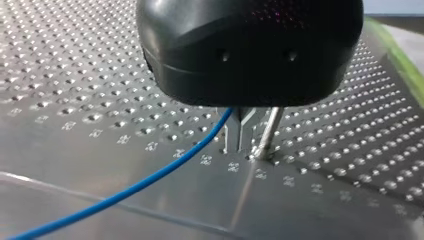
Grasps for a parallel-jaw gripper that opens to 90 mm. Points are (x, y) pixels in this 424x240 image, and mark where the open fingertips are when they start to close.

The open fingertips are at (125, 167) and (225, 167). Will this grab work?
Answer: Yes

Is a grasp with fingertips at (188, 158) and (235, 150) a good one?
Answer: Yes

